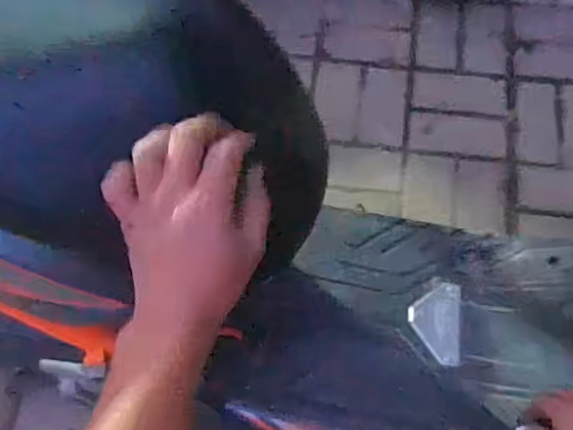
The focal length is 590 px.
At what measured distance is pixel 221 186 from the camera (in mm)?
370

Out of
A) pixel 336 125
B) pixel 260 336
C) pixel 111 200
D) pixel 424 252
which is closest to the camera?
pixel 111 200

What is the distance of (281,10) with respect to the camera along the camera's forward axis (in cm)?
126.1

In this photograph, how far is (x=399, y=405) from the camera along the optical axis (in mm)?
666

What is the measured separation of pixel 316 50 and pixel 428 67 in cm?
23.2

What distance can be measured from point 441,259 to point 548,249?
0.462 feet

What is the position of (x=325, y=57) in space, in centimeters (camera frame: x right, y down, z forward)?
(8.1, -32.3, 122.2)

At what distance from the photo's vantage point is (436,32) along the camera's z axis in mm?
1237

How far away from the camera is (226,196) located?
37.1 cm

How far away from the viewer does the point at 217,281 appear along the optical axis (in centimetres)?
36.6

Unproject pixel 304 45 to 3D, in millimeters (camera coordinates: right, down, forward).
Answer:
(37, -350, 1230)

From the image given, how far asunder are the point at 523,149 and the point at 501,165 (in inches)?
2.06

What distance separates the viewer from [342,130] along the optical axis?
1.141 metres

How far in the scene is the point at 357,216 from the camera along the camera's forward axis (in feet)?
2.485

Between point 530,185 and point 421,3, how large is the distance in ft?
1.586

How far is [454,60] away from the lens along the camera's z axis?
1.205 metres

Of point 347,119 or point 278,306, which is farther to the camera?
point 347,119

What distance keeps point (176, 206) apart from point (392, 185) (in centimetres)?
76.8

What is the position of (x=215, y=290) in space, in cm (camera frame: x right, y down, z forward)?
(-4.3, 4.6, 36.5)

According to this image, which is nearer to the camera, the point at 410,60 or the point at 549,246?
the point at 549,246

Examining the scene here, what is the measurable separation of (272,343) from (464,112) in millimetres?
695

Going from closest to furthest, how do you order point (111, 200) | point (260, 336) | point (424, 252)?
point (111, 200) → point (260, 336) → point (424, 252)

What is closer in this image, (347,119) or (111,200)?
(111,200)
